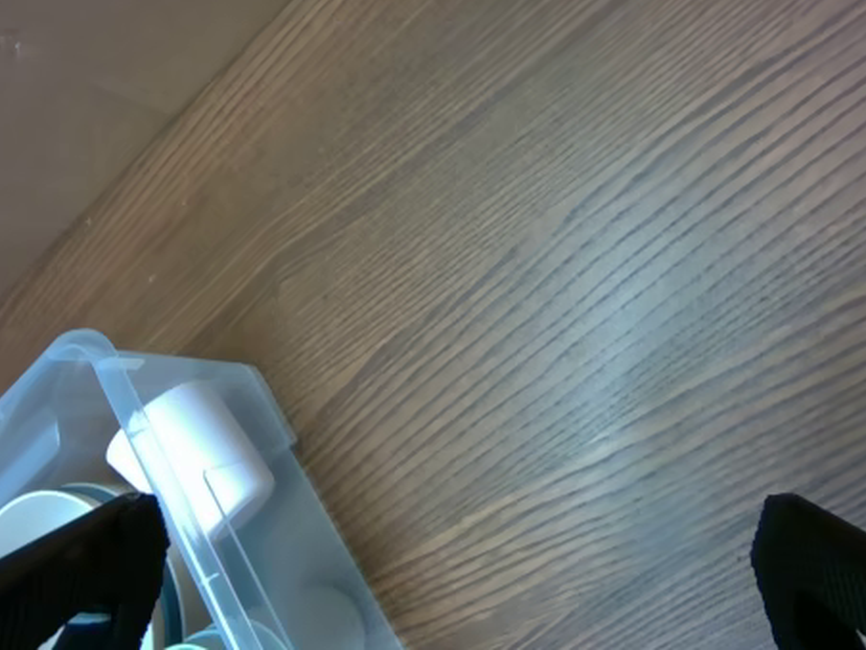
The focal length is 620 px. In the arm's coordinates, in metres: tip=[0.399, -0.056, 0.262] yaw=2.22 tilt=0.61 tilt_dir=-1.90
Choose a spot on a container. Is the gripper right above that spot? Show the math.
Container: at (31, 447)
Where the gripper would land: (631, 395)
Offset right in the picture: about -0.353 m
Offset up in the picture: about -0.038 m
Picture right, in the arm's axes = (cos(yaw), sin(yaw)) = (cos(2.22), sin(2.22)) = (-0.605, 0.797)
Picture up, in the arm's axes = (-sin(yaw), cos(yaw)) = (-0.797, -0.605)
Move = offset right * picture right + offset up * picture up = -0.353 * (-0.605, 0.797) + (-0.038) * (-0.797, -0.605) = (0.244, -0.258) m
Target = tip + move = (0.399, -0.056) + (0.244, -0.258) = (0.643, -0.314) m
Distance to move = sqrt(0.244^2 + (-0.258)^2) = 0.355 m
Lined up (within 0.02 m)? 0.355 >= 0.02, so no
